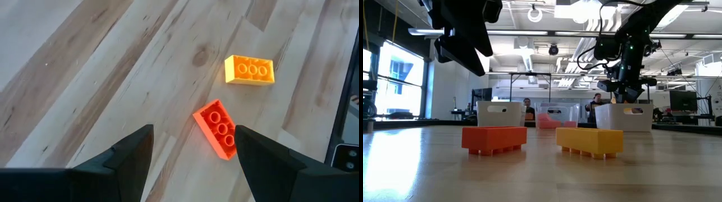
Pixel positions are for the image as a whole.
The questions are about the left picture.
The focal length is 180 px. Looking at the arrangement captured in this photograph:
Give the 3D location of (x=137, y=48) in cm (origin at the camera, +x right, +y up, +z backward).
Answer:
(-5.2, 6.5, -21.8)

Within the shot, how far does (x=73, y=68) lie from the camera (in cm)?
19.3

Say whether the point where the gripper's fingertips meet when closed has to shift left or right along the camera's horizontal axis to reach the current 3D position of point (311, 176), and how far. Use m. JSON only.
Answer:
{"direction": "right", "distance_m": 0.029}

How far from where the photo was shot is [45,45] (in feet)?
0.62

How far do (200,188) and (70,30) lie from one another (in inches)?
9.21

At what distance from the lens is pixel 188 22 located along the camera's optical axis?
0.803 feet

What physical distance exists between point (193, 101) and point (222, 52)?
0.09m

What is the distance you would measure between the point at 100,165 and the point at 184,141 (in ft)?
0.54

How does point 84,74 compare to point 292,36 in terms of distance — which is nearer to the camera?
point 84,74

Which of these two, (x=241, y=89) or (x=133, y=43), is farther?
(x=241, y=89)

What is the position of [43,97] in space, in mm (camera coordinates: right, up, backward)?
(-138, 5, -181)

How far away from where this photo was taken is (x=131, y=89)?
0.21m

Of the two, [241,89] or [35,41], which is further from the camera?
[241,89]

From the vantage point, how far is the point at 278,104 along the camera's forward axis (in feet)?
0.89

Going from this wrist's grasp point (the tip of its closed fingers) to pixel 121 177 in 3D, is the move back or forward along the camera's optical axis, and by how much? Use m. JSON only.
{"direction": "back", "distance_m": 0.050}

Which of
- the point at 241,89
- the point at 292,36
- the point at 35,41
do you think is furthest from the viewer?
the point at 292,36

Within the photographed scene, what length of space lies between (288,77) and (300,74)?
1.11 inches

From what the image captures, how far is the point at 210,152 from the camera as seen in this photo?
8.93 inches

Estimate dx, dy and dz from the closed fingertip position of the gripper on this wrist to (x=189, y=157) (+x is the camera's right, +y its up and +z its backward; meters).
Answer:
(0.001, -0.046, -0.108)

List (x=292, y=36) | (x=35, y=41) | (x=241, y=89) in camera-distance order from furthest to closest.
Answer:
1. (x=292, y=36)
2. (x=241, y=89)
3. (x=35, y=41)

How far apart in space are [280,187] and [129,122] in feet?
0.54

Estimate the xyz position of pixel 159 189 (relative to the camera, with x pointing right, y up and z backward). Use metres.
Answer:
(-0.024, -0.097, -0.202)

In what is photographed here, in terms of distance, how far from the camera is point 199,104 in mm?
232

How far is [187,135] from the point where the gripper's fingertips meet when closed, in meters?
0.11

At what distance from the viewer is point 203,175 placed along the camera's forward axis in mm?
220

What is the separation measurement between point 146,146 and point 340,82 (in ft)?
1.27

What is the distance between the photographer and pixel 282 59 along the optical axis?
287mm
